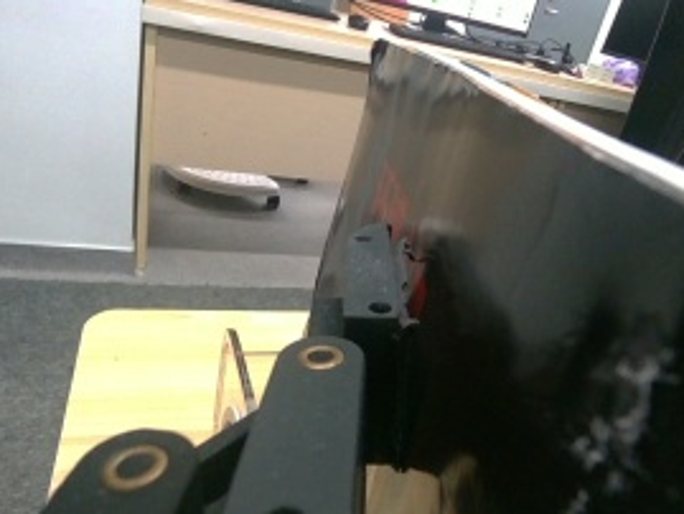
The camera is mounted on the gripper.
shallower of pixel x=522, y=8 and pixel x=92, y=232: pixel x=92, y=232
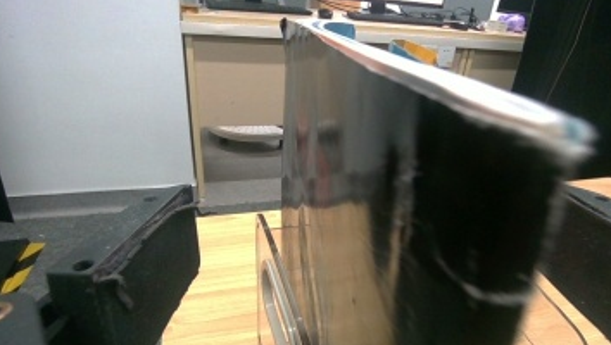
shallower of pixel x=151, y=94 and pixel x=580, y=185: pixel x=580, y=185
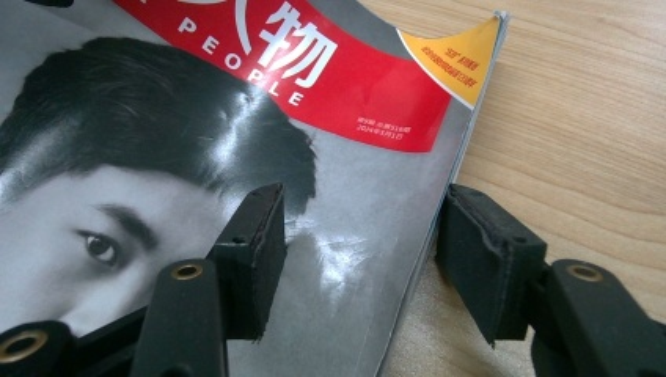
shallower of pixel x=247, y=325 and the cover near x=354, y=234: pixel x=247, y=325
